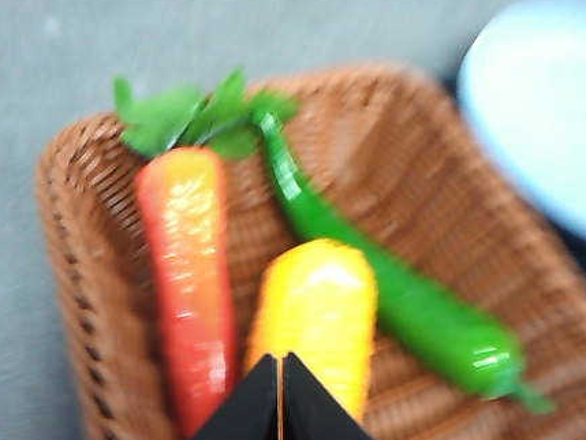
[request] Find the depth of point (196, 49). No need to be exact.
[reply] 42 cm
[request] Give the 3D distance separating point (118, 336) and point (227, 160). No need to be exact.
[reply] 11 cm
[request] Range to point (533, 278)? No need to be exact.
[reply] 26 cm
